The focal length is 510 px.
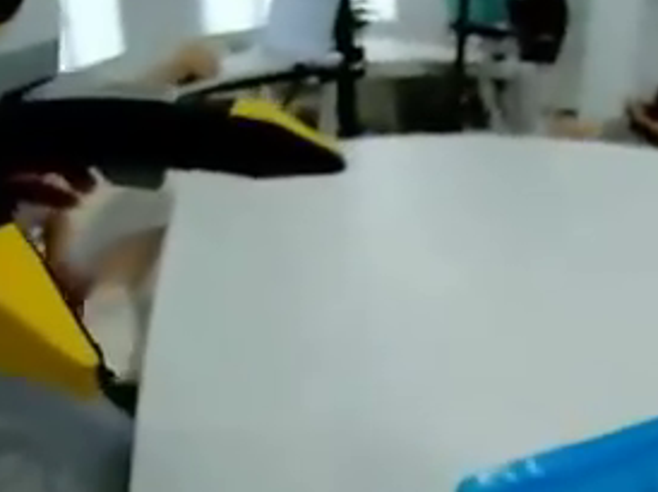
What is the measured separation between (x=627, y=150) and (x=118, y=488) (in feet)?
2.790

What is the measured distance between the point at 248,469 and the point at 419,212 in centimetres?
30.9

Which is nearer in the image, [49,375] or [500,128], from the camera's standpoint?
[49,375]

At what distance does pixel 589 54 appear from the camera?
334.6 cm

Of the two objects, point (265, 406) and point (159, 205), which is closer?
point (265, 406)

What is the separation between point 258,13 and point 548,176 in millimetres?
3466

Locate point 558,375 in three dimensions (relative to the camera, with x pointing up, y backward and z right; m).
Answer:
(-0.067, -0.256, 0.127)

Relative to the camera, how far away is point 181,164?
0.190 meters

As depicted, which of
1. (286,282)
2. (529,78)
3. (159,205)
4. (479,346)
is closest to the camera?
(479,346)

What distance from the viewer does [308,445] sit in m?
0.223

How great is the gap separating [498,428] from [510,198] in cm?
32.5

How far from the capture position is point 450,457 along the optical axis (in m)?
0.210

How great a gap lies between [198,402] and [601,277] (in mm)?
303

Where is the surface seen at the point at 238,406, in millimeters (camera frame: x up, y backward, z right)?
(-81, -250, -47)

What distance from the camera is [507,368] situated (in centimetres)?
26.4

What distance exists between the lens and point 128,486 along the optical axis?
0.729ft

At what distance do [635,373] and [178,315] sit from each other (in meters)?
0.294

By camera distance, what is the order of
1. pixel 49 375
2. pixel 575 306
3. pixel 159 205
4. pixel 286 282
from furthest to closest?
pixel 159 205 > pixel 286 282 > pixel 575 306 > pixel 49 375

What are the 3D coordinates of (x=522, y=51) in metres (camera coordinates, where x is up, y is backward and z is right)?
(0.908, -2.018, 0.785)

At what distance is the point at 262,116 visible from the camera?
0.184m

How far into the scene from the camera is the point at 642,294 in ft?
1.095

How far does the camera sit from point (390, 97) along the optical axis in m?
2.506

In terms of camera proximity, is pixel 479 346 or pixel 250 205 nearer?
pixel 479 346
